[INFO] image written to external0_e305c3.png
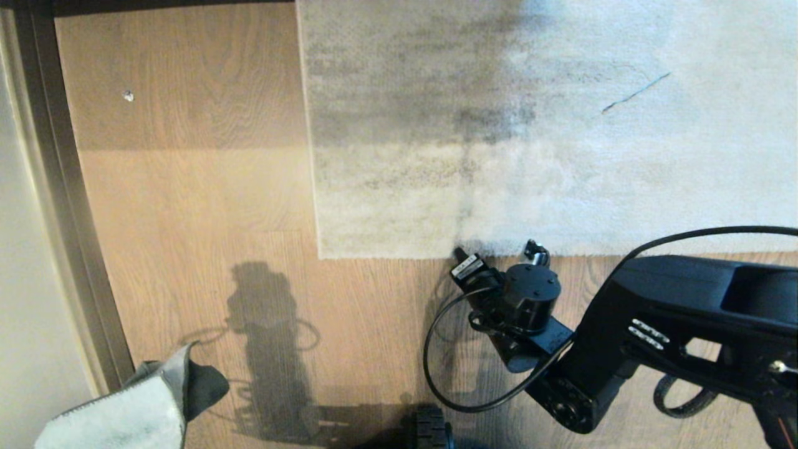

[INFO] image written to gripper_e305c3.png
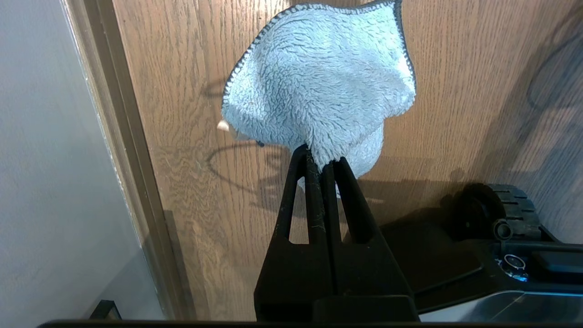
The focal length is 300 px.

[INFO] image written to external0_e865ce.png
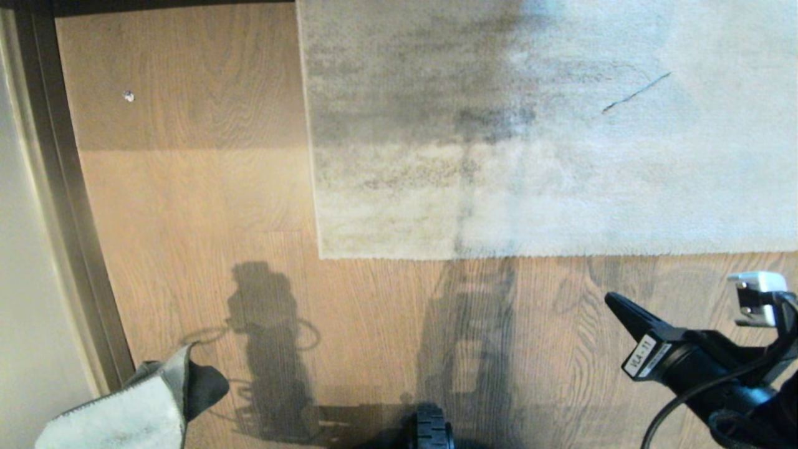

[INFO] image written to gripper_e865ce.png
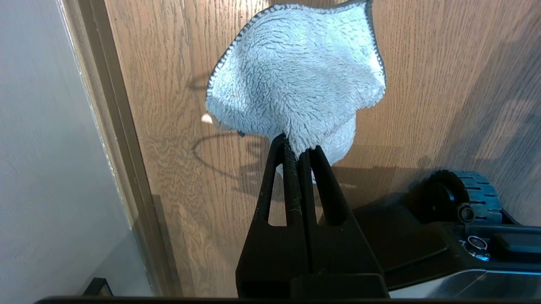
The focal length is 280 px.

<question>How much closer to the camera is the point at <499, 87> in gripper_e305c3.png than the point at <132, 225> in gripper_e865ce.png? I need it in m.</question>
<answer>0.092 m</answer>
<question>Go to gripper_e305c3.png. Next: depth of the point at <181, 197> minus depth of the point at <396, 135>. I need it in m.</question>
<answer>~0.077 m</answer>
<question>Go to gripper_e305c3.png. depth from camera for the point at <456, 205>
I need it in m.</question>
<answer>~0.550 m</answer>
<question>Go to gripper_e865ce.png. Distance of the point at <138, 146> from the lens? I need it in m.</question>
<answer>~0.523 m</answer>
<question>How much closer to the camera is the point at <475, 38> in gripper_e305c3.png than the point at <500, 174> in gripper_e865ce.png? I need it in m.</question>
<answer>0.128 m</answer>
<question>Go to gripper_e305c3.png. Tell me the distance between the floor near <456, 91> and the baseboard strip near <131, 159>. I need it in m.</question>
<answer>~0.518 m</answer>
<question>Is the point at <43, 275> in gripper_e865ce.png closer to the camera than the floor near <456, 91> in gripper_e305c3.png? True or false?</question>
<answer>true</answer>
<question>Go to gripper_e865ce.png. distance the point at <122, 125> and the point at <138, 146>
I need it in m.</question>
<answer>~0.068 m</answer>
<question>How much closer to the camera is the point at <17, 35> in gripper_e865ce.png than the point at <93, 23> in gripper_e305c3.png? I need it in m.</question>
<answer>0.081 m</answer>
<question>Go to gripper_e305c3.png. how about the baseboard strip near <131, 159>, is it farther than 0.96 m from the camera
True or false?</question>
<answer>false</answer>
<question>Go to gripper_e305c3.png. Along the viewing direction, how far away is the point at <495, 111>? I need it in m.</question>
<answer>~0.470 m</answer>
